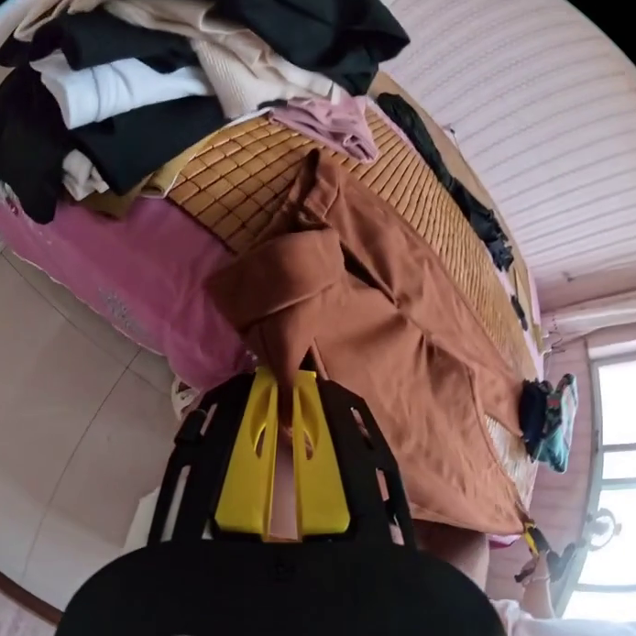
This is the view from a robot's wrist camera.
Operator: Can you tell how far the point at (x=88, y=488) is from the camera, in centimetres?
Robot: 46.7
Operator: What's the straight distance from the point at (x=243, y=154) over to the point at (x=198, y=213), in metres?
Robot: 0.170
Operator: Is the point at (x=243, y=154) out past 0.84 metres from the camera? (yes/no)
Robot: no
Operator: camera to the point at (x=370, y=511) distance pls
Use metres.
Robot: 0.056
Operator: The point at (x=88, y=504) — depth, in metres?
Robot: 0.445
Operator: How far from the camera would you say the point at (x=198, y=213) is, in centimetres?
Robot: 32.4
